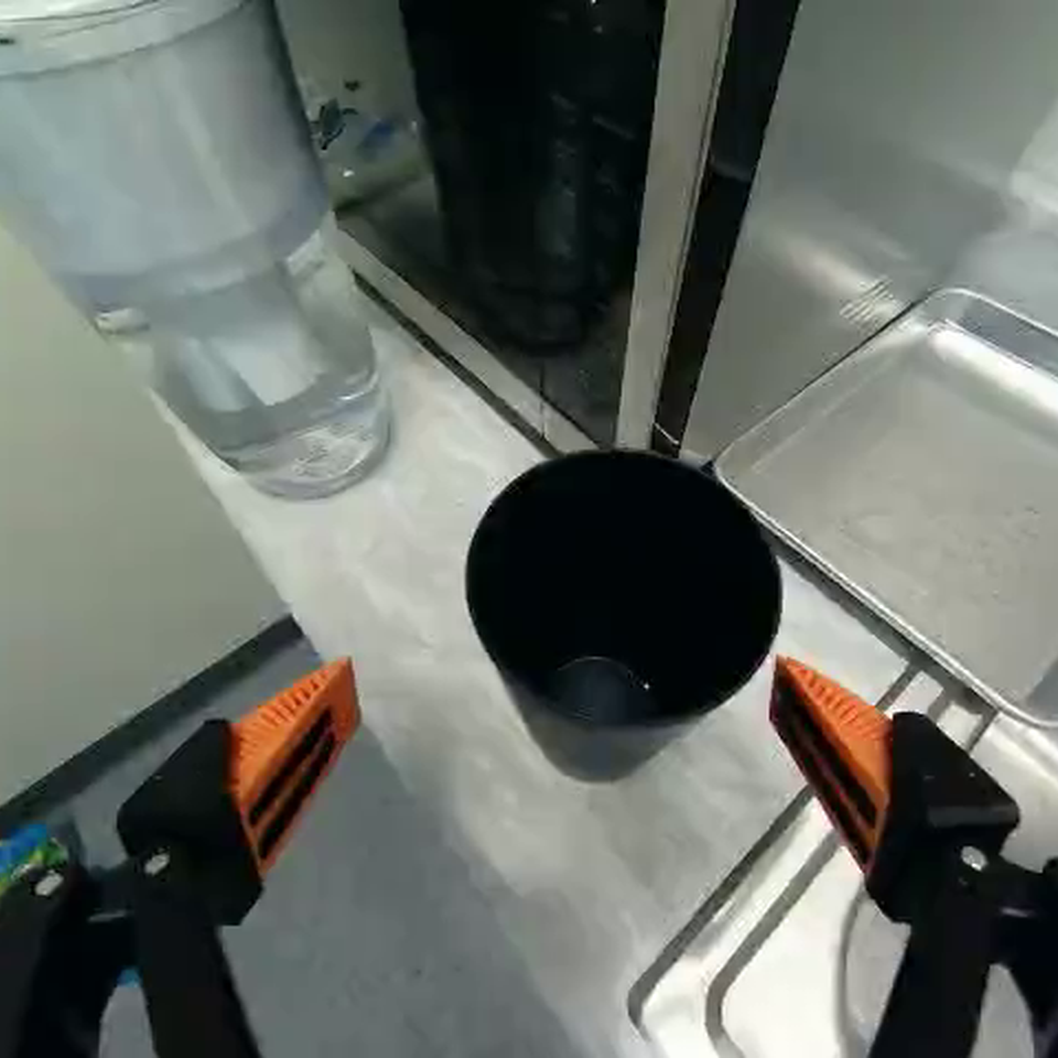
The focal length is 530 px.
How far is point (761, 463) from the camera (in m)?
0.375
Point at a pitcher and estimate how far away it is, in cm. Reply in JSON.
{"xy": [133, 166], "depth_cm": 17.6}
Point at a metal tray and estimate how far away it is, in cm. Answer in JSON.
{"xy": [959, 497], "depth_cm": 35.9}
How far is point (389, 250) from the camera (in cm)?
37.5
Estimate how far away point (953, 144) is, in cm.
27.0
